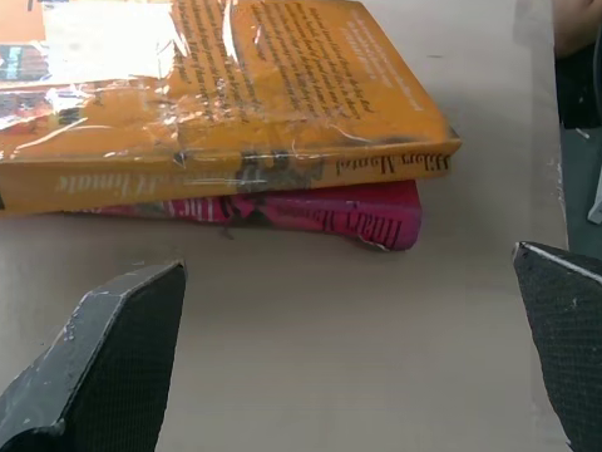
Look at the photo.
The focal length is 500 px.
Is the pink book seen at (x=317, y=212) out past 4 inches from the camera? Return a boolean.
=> true
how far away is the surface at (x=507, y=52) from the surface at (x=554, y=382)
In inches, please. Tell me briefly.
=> It comes to 16.7 inches.
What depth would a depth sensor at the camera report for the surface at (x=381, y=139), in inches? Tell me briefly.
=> Maybe 8.8 inches.
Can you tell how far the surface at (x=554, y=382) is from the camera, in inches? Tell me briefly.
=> Estimated at 3.3 inches.
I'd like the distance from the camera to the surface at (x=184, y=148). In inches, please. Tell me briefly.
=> The depth is 7.8 inches.
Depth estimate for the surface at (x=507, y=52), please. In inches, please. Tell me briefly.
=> The camera is 17.3 inches from the surface at (x=507, y=52).
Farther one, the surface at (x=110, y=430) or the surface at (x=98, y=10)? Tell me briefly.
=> The surface at (x=98, y=10) is further.
